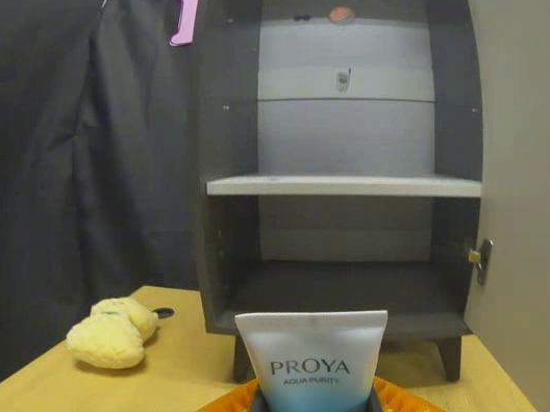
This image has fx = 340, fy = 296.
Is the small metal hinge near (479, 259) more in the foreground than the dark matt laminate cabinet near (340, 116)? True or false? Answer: true
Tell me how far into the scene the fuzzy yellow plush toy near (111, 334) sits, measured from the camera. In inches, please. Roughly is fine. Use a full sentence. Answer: The depth of the fuzzy yellow plush toy near (111, 334) is 17 inches.
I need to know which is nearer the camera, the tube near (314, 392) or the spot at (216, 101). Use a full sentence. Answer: From the camera's viewpoint, the closer of the tube near (314, 392) and the spot at (216, 101) is the tube near (314, 392).
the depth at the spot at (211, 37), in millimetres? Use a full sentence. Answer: The estimated depth of the spot at (211, 37) from the camera is 390 millimetres.
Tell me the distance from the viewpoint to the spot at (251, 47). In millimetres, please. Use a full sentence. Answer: The spot at (251, 47) sits 574 millimetres from the camera.
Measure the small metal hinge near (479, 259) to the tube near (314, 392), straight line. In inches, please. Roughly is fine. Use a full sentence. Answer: As the crow flies, the small metal hinge near (479, 259) to the tube near (314, 392) is 13 inches.
